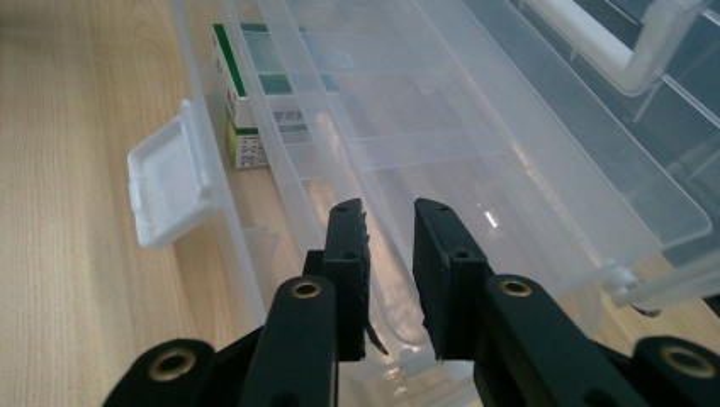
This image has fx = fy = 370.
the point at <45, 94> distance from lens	12 inches
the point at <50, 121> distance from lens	11 inches
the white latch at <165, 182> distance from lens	8 inches
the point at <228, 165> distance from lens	12 inches
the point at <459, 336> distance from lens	3 inches
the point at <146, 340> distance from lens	9 inches
